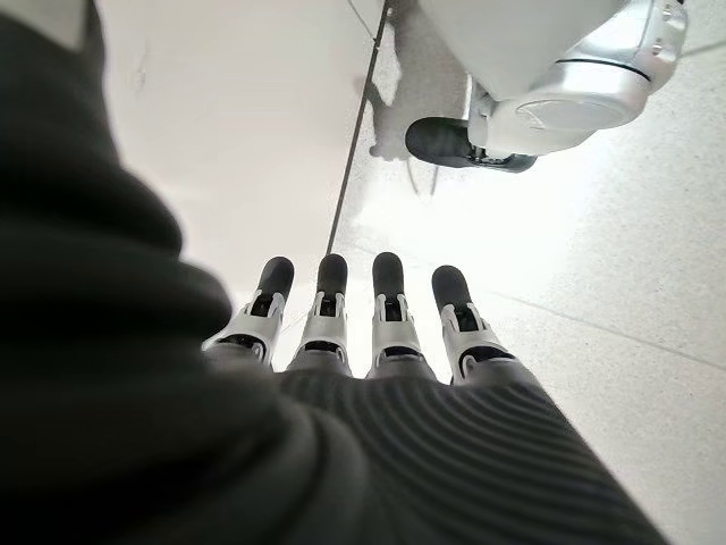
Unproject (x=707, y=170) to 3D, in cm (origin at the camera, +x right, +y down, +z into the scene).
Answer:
(47.5, -13.1, 41.6)

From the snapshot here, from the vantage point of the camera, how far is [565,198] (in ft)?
1.54

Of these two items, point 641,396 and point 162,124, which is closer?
point 162,124

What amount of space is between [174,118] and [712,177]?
616 mm

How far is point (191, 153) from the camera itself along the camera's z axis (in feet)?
0.71

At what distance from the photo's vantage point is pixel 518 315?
1.704 ft

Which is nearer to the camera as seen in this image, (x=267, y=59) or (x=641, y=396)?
(x=267, y=59)

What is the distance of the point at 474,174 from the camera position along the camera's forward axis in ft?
1.62

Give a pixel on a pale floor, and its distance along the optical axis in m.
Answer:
(590, 261), 0.479 m

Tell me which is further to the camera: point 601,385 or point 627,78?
point 601,385

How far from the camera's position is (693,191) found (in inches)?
16.73

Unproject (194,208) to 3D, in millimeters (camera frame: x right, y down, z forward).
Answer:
(-98, -46, 237)

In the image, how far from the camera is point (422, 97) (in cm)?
48.7

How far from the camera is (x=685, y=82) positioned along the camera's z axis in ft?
1.32

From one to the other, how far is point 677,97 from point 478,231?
28.1 centimetres

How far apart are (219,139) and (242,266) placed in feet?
0.40

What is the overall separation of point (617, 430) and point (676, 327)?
0.583 feet

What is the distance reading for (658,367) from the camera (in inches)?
18.77
